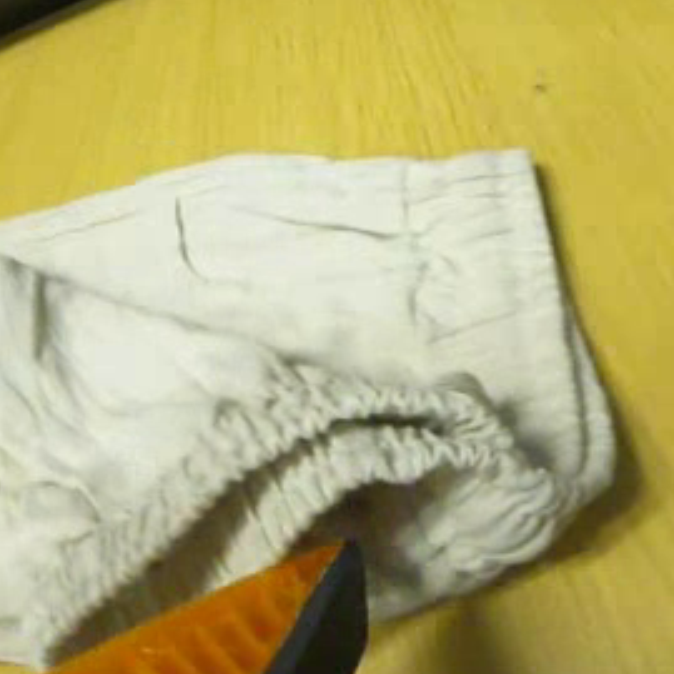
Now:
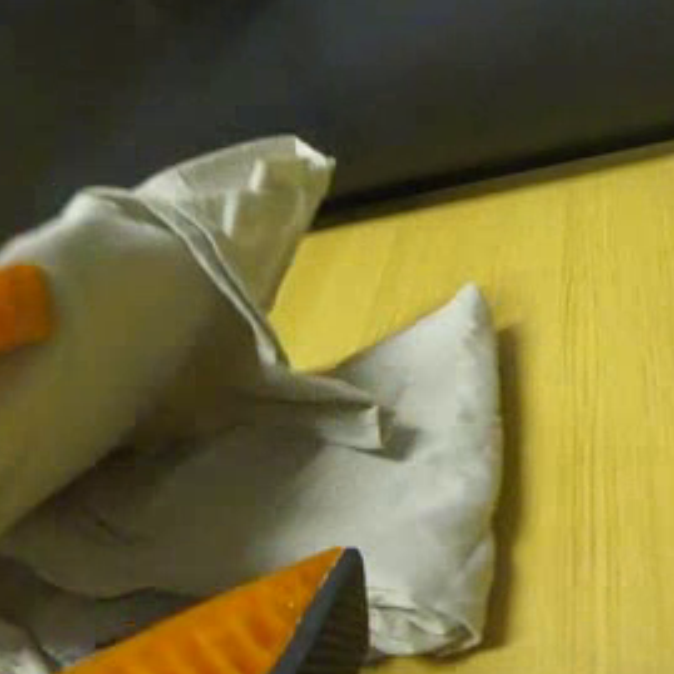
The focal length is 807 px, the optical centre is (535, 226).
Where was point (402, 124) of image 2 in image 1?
out of view
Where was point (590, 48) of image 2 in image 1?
out of view
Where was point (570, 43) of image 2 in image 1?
out of view
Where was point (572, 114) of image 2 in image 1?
out of view
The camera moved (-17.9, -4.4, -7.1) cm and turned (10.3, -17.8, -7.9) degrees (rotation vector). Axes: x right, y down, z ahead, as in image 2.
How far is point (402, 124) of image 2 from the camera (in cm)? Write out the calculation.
Same point in image 1: out of view, so can't triangulate
Depth by eye ≈ 59.5 cm
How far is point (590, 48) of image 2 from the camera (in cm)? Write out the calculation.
Same point in image 1: out of view, so can't triangulate
Depth by eye ≈ 55.8 cm
